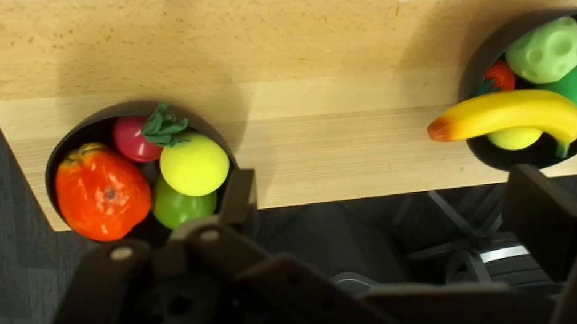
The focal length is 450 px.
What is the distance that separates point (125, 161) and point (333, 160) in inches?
8.16

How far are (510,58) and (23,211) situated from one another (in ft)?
5.033

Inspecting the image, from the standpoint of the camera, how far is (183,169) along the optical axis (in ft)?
1.330

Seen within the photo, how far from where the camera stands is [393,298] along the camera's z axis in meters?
0.089

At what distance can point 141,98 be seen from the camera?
0.435 meters

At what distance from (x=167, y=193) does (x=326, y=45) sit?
8.26 inches

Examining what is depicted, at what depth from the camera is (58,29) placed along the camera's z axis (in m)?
0.399

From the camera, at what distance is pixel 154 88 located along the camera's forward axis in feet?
1.411

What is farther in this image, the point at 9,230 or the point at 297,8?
the point at 9,230

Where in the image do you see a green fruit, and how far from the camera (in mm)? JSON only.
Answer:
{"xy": [183, 205], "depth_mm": 445}

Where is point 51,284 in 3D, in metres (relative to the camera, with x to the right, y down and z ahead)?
(-0.852, 0.443, 1.679)

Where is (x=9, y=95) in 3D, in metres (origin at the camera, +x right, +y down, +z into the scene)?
(-0.252, -0.060, 0.429)

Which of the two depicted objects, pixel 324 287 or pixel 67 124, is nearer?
pixel 324 287

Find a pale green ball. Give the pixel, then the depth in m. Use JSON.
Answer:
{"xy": [545, 49], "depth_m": 0.392}

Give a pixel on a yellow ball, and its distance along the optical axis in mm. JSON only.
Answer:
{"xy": [514, 140], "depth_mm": 442}

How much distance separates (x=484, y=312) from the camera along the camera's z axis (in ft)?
0.277

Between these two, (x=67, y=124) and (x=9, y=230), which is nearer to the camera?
(x=67, y=124)

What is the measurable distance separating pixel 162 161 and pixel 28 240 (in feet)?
4.589

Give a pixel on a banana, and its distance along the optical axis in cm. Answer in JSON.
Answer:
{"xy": [513, 114], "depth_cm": 39.7}

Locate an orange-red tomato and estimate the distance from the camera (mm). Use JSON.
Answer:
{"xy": [103, 195], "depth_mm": 420}

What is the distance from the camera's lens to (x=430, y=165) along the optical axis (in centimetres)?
49.3

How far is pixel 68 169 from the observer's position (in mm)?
418

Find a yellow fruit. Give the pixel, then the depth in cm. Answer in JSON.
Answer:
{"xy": [195, 163], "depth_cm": 40.4}
